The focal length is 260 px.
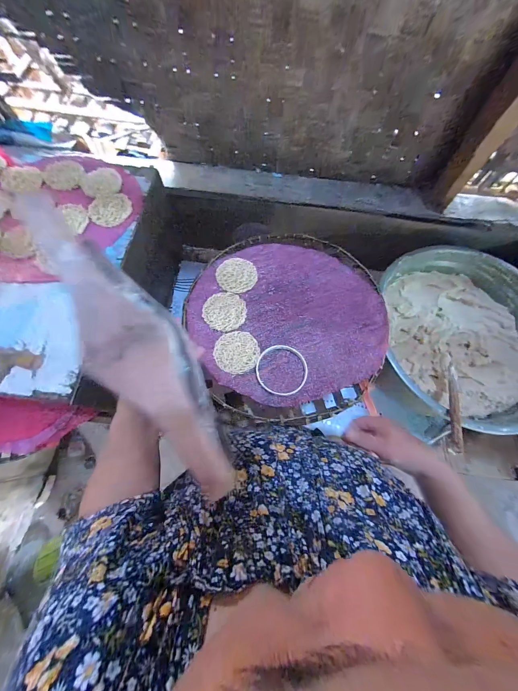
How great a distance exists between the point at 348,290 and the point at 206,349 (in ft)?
0.979

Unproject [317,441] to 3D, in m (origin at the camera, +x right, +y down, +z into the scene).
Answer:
(0.083, 0.135, 0.359)

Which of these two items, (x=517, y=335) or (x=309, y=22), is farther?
(x=517, y=335)

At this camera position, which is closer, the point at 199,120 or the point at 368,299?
the point at 368,299

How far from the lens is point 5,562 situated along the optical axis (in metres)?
1.041

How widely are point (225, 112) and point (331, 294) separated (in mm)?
555

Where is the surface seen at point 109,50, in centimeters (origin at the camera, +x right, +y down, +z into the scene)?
(-33.7, -66.3, 57.5)

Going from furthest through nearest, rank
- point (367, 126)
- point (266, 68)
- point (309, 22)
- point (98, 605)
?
point (367, 126) → point (266, 68) → point (309, 22) → point (98, 605)

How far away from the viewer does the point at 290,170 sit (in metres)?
0.779

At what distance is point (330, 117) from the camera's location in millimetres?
635

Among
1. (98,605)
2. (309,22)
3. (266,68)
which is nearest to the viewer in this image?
(98,605)

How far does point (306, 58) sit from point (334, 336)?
1.940ft

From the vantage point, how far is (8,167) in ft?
1.794

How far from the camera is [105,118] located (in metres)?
0.800

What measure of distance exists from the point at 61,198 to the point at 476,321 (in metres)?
0.993

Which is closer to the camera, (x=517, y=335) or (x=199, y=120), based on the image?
(x=517, y=335)

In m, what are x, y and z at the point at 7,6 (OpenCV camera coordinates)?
(-0.528, -0.711, 0.535)

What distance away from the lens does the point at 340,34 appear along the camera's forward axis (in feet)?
1.628

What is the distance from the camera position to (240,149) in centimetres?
72.4

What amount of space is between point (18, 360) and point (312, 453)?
473 millimetres

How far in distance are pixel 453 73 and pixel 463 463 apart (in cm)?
83.2

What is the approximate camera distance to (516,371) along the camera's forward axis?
0.570 meters

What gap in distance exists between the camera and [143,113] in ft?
2.257
